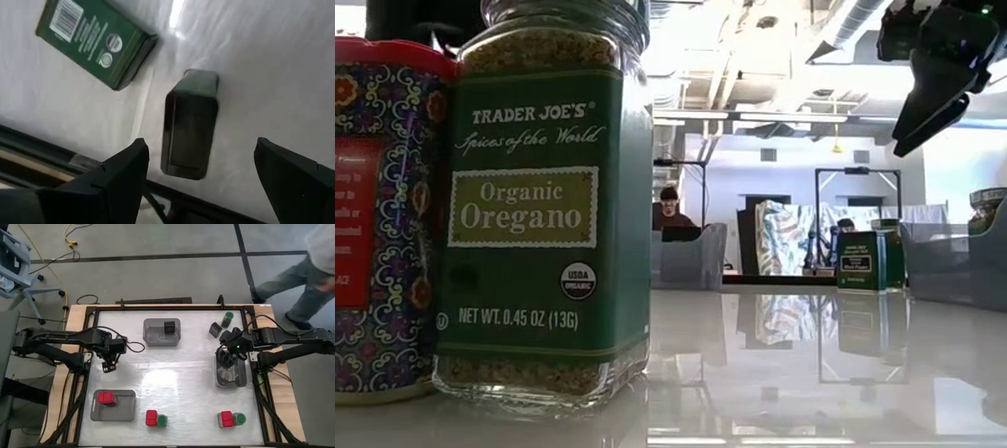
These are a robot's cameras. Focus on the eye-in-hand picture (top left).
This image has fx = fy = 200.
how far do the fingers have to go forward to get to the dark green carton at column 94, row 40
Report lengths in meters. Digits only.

0.083

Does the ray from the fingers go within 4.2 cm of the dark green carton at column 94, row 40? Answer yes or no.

no

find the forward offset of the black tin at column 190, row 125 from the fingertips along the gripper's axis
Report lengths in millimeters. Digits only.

15

